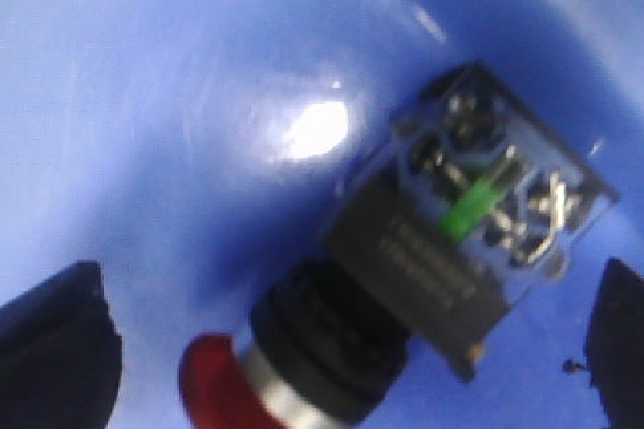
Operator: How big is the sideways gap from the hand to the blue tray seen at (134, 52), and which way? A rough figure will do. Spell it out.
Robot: Left forty-two millimetres
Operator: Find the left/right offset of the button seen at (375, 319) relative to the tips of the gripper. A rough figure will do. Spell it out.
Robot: Right three millimetres
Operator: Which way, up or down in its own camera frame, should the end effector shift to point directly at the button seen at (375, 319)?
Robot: Up
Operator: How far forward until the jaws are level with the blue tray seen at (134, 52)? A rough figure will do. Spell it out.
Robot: Twenty-nine millimetres
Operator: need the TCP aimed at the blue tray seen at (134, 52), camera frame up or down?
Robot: Up
